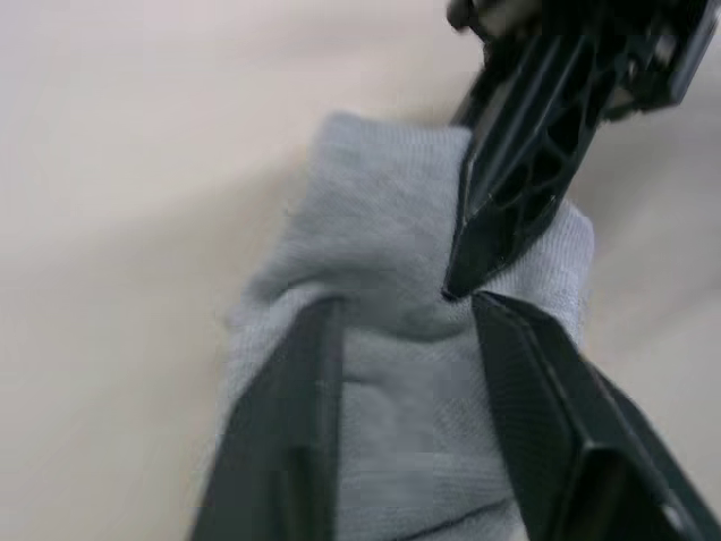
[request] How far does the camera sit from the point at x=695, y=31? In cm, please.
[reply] about 11.1 centimeters
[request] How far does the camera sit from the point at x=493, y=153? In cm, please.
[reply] about 10.2 centimeters
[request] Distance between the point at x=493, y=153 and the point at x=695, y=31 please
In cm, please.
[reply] about 6.5 centimeters
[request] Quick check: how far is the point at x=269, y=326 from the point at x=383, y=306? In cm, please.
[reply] about 2.5 centimeters
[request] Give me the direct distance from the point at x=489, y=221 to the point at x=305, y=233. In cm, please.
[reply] about 4.1 centimeters
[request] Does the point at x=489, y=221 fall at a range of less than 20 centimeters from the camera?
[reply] yep
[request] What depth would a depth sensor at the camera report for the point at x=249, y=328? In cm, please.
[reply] about 9.2 centimeters
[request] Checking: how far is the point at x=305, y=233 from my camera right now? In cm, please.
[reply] about 9.6 centimeters
